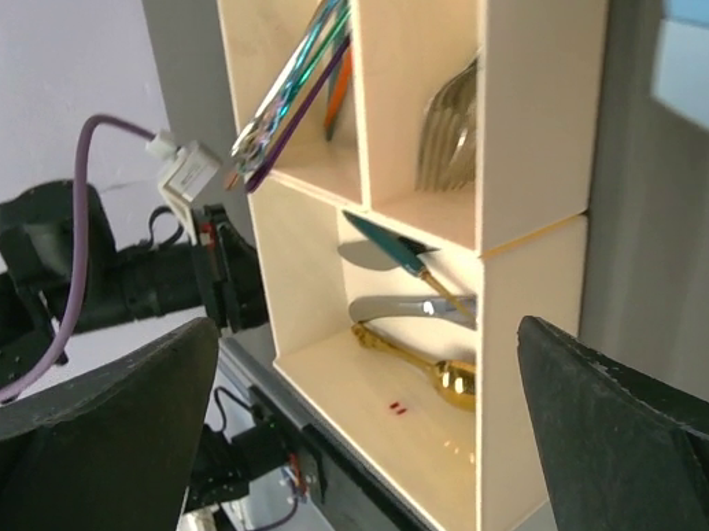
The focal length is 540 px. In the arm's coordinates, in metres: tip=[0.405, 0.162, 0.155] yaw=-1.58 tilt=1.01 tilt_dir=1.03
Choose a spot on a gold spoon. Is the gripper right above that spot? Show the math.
Gold spoon: at (451, 376)
Going straight down, the gripper lands at: (638, 222)
Offset right in the image ≈ -0.091 m
Offset up in the image ≈ -0.131 m
Image right, in the arm's axes = (cos(yaw), sin(yaw)) = (cos(-1.58), sin(-1.58)) = (-0.009, -1.000)
Image up, in the arm's axes = (-sin(yaw), cos(yaw)) = (1.000, -0.009)
Move = offset right · image right + offset up · image up = -0.091 · (-0.009, -1.000) + (-0.131) · (1.000, -0.009) = (-0.130, 0.092) m
Target = tip + move = (0.405, 0.162) + (-0.130, 0.092) = (0.275, 0.254) m
Distance to move = √((-0.130)² + 0.092²) = 0.159 m
Lined up (within 0.02 m)? 0.159 ≥ 0.02, so no
